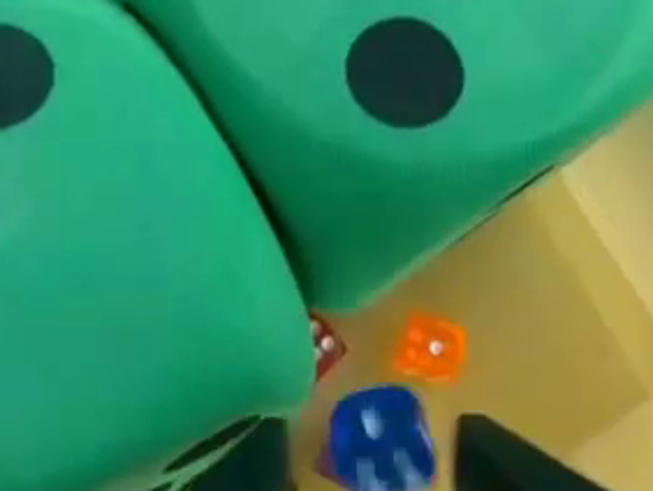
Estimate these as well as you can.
In terms of width, is the orange die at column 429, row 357 larger than 0.035 metres?
no

Tell me: right or left, which way does the orange die have to move to be centred across the width of the photo?
left

